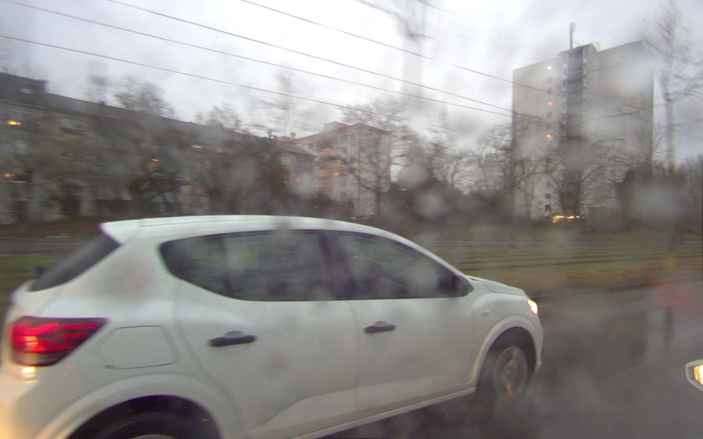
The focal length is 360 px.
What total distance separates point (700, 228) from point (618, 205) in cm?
1407

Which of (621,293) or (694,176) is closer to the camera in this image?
(621,293)

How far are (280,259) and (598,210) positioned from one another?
51.4 m

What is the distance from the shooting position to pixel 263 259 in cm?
212

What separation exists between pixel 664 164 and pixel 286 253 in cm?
1430

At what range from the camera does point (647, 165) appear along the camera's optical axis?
29.5 metres

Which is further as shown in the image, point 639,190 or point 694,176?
point 694,176

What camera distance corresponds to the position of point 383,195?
37.9 m

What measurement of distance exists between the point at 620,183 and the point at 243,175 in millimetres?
55561

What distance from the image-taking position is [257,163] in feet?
115

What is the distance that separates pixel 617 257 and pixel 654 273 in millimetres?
6066

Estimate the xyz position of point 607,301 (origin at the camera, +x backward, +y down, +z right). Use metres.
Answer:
(-7.15, 1.51, 5.02)

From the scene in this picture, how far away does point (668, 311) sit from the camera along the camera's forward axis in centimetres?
1161

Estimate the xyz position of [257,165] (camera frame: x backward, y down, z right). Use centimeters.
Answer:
(-3296, -494, -879)

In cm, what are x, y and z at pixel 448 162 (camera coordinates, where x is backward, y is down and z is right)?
(-2021, -323, 528)

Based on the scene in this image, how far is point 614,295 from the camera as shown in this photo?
7.52 meters

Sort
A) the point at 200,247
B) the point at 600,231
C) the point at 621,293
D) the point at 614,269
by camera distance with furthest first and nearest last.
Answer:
the point at 600,231 > the point at 614,269 > the point at 621,293 > the point at 200,247

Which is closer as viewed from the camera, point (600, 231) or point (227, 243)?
point (227, 243)

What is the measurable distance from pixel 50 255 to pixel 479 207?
1584 inches

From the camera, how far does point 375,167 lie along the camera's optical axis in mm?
34165

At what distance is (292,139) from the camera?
15.5 meters

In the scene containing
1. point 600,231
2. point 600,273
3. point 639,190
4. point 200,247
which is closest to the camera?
point 200,247

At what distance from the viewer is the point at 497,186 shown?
4092 centimetres
